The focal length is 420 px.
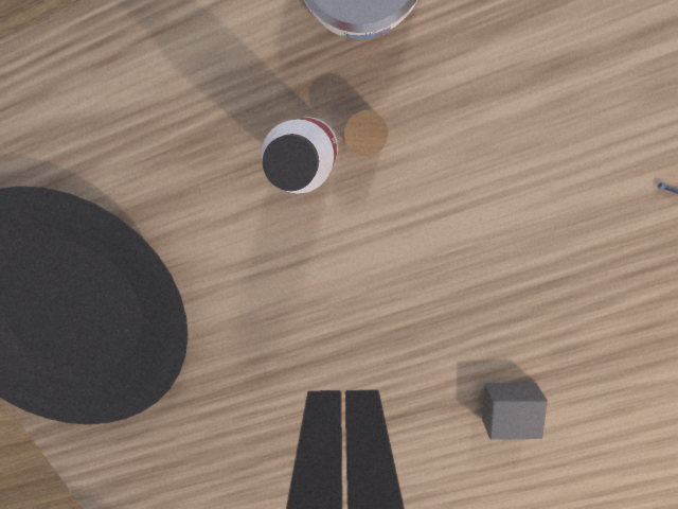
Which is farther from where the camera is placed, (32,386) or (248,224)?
(32,386)

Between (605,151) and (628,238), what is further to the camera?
(628,238)

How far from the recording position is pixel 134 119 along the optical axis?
1.036 ft

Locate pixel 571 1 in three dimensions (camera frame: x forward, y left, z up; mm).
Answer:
(278, -154, 168)

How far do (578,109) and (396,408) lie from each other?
29.0cm

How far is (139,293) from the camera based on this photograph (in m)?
0.36

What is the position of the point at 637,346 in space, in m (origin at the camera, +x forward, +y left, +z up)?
(0.360, -0.257, -0.079)

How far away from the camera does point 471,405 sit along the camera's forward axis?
1.274 ft

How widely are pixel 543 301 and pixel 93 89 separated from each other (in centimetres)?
39.0

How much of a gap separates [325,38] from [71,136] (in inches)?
8.16

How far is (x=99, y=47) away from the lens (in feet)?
0.98

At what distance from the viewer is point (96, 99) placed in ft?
1.02

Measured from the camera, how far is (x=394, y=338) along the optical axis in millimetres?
368

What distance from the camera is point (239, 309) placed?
36.5 cm

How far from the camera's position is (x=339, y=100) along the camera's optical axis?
305 mm

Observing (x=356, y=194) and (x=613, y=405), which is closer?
(x=356, y=194)

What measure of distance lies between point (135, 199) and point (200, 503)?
326 millimetres
